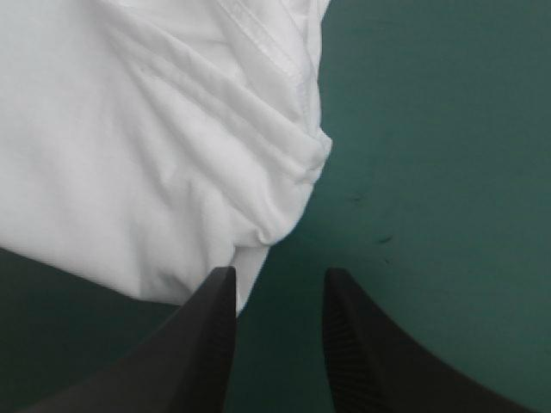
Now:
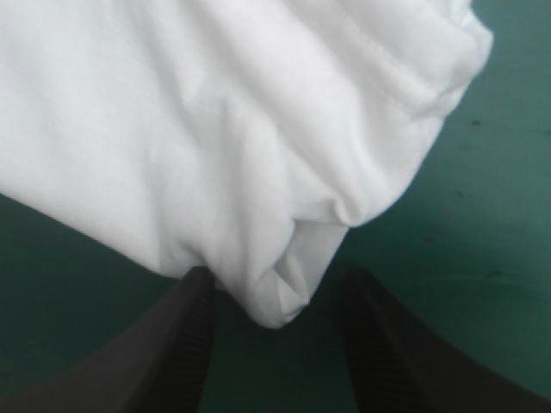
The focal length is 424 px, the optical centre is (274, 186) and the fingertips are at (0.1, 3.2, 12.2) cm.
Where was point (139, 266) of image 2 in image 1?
[125, 296]
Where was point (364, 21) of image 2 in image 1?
[267, 135]
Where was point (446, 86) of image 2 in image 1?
[310, 166]
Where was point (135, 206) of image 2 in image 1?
[124, 253]
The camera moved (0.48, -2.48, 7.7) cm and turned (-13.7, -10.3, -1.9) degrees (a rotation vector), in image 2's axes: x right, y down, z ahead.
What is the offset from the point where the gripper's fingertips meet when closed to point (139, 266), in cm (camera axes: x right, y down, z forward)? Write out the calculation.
Same point in image 1: (125, 296)
Lens distortion: small
With the camera's turn undone = (125, 296) rotated by (13.7, 10.3, 1.9) degrees = (208, 186)
Shift in y = 186 - 266 = -80 px
Pixels from centre = 186 - 186 = 0 px
Depth = (focal length × move down - pixels from centre × move ahead) / shift = (424 × (-2.48) - 0 × 7.7) / (-80) = (-1051.52 - 0) / (-80) = -1051.52 / (-80) = 13.1 cm
Right of the camera = (x - centre x) × depth / focal length = (139 - 274) × 13.1 / 424 = -4.2 cm
Down from the camera = (y - centre y) × depth / focal length = (266 - 186) × 13.1 / 424 = 2.5 cm
From the fingertips = (right, down, depth) - fingertips = (-4.2, 2.5, 13.1) - (0.1, 3.2, 12.2) = (-4.3, -0.7, 0.9) cm
Would the fingertips close on that exact spot? maybe
